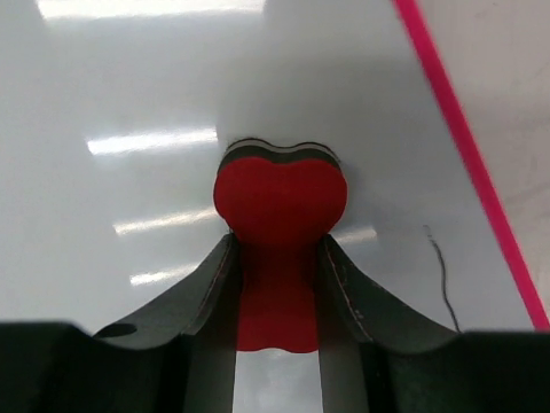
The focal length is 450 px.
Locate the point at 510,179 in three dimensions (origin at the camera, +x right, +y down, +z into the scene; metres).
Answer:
(0.121, -0.014, 0.227)

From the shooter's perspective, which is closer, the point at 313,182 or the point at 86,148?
the point at 313,182

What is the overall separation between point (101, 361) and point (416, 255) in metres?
0.219

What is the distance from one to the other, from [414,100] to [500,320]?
12.4cm

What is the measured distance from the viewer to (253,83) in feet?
0.493

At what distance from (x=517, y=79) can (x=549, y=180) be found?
0.180ft

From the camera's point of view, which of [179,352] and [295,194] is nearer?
[179,352]

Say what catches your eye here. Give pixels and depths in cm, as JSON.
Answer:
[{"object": "red eraser", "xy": [281, 199], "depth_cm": 13.2}]

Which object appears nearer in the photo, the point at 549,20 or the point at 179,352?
the point at 179,352

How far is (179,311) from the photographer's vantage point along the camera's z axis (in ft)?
0.279

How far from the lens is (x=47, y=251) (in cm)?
16.0

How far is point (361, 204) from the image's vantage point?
25.2cm

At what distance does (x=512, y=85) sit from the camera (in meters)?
0.229

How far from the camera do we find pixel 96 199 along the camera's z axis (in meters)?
0.157

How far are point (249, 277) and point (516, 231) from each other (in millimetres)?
154

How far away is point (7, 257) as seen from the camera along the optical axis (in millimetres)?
160

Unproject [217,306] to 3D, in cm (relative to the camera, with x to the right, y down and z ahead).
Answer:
(-1.2, 2.0, 9.0)

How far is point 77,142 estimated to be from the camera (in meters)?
0.152
